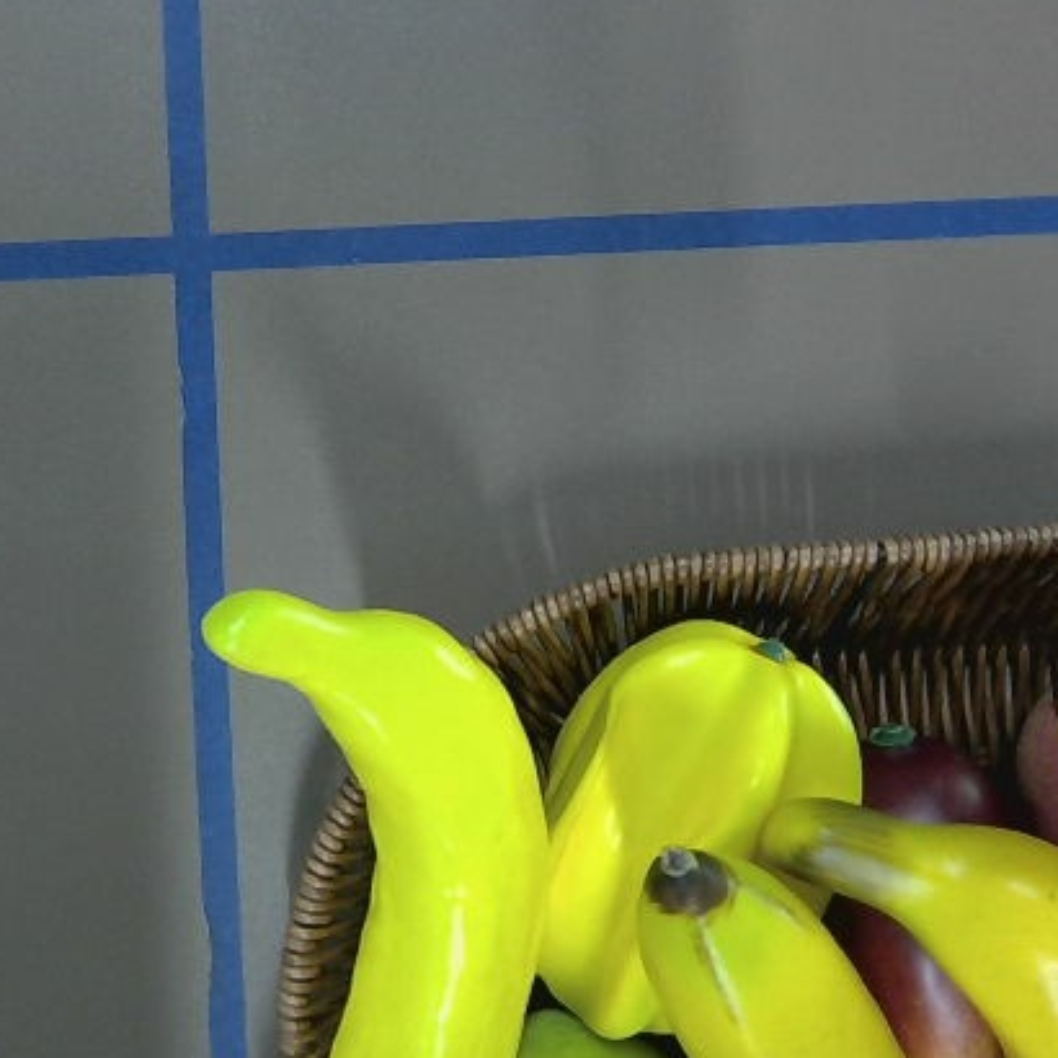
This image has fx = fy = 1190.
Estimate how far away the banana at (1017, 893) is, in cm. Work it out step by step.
True size ≈ 3.4 cm
Edge pixels: (950, 976), (1056, 846)
Size in pixels = √((1056 - 950)² + (976 - 846)²) = 168 px
Distance = focal length · true size / size in pixels = 1190 · 3.4 / 168 = 24.1 cm
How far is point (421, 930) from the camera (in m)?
0.256
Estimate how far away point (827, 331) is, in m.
0.324
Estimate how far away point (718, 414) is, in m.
0.324
